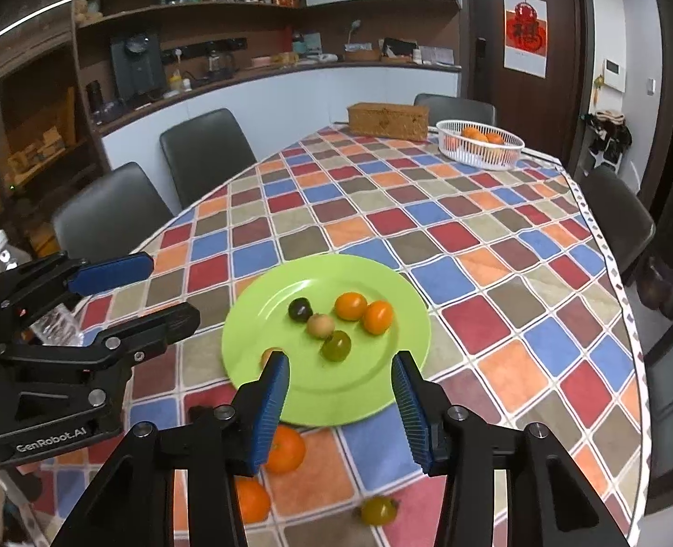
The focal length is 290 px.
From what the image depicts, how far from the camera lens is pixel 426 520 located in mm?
156

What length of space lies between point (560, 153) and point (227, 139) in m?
2.282

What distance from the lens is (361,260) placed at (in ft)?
1.181

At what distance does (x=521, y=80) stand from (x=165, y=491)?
243.1 centimetres

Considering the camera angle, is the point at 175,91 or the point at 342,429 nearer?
the point at 342,429

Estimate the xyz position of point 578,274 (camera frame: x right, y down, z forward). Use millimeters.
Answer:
(386, -2, 338)

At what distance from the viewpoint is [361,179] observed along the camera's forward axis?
0.588 m

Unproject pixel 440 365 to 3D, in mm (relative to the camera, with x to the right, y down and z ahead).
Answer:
(104, 92, 264)

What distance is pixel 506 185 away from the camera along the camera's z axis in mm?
559

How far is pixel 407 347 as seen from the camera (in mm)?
267

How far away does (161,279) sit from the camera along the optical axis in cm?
39.8

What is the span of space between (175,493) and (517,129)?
98.62 inches

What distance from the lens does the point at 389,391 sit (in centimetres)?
23.2

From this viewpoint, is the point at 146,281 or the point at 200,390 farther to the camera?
the point at 146,281

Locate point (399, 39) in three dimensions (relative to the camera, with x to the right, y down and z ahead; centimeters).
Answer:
(42.7, -163.5, 147.9)

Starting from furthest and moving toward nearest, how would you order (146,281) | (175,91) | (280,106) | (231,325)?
(280,106) > (175,91) > (146,281) > (231,325)

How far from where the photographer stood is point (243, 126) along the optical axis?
119.9cm

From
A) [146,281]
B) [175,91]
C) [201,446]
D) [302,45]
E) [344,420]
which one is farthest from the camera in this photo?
[302,45]

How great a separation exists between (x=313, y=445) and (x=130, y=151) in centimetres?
106.5

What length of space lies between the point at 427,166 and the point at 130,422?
2.422 ft

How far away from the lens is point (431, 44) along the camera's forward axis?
4.629 ft

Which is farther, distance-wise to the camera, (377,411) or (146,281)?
(146,281)

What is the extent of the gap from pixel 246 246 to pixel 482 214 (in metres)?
0.411
